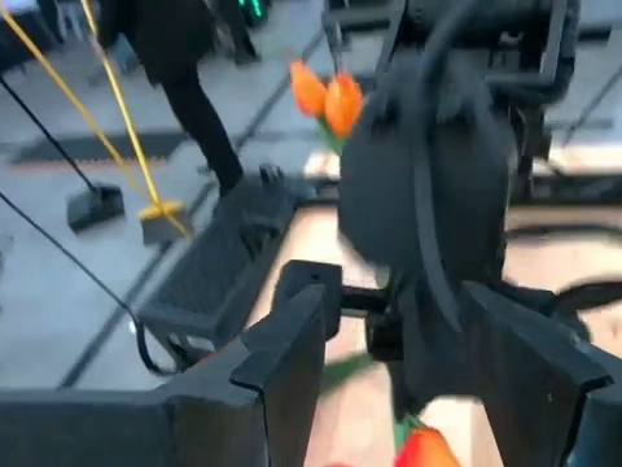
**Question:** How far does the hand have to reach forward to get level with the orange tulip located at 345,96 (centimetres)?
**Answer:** 25.0

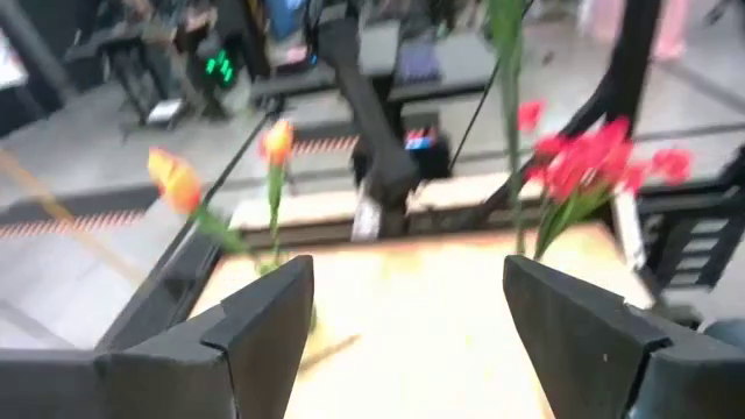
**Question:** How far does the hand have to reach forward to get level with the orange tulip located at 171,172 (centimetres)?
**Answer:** 24.9

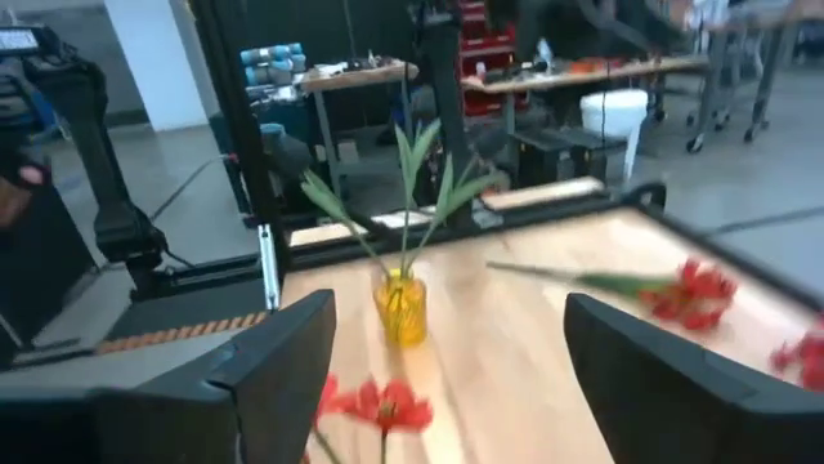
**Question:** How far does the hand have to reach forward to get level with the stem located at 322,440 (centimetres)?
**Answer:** 25.7

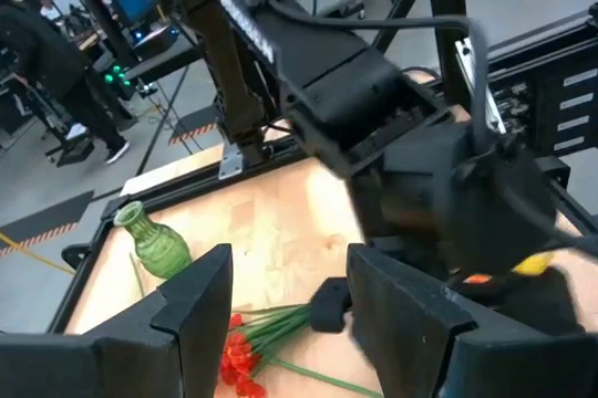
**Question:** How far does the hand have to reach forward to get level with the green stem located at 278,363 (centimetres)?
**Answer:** 21.6

